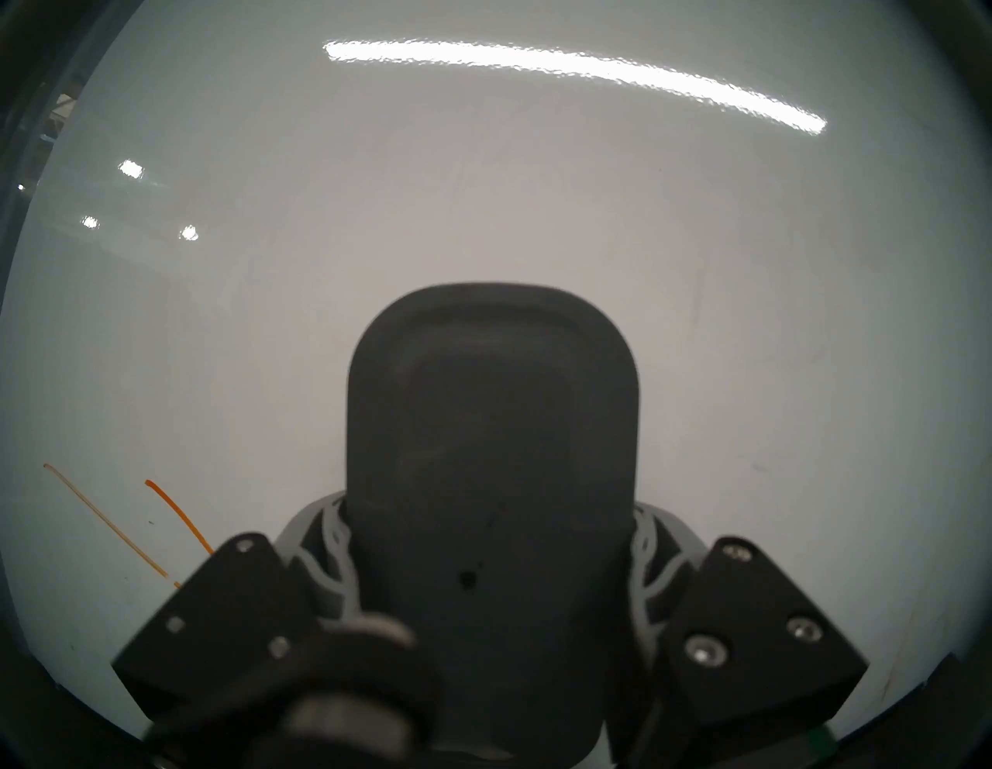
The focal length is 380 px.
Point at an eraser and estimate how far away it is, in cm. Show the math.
Location: (492, 430)
Edge pixels: (348, 518), (634, 530)
Apparent size = sqrt((634 - 348)^2 + (530 - 518)^2) = 286 px
Actual size ≈ 7.5 cm
Distance = focal length * actual size / apparent size = 380 * 7.5 / 286 = 10.0 cm
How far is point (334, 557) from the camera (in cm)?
8.2
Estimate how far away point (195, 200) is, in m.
0.209
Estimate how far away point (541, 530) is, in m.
0.095
